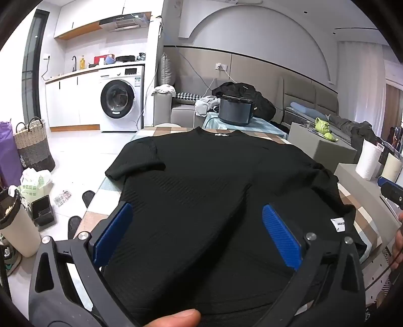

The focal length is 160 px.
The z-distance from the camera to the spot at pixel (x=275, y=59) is 252.3 cm.
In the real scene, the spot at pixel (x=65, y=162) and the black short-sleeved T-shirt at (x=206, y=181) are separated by 173.0 cm, point to point.
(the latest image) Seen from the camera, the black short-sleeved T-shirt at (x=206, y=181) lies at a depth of 42.0 cm.
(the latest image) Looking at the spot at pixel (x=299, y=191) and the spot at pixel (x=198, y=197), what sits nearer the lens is the spot at pixel (x=198, y=197).
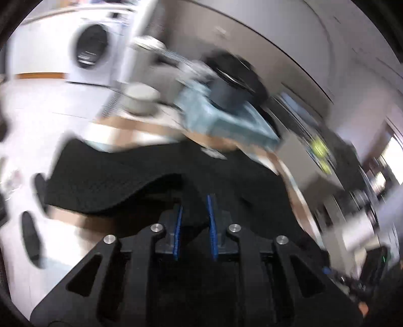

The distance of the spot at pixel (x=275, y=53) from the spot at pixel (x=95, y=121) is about 311.8 cm.
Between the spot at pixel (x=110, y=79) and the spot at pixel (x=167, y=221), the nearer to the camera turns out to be the spot at pixel (x=167, y=221).
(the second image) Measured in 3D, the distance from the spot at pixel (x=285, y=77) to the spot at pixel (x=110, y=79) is 306.9 cm.
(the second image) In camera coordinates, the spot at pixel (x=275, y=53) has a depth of 211.3 cm.
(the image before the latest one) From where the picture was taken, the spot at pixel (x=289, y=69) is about 263.4 cm away.
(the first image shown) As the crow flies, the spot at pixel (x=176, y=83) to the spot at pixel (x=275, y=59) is 221.9 cm.
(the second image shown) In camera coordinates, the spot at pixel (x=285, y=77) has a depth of 246.7 cm.
